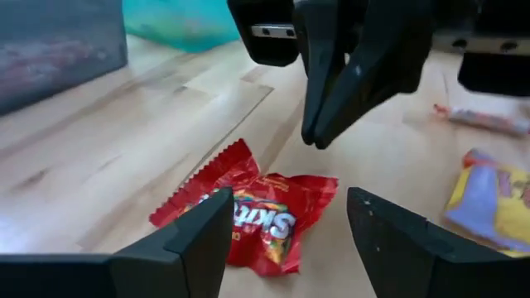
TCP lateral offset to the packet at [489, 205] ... right: 11.7cm
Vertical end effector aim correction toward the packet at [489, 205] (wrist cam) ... down
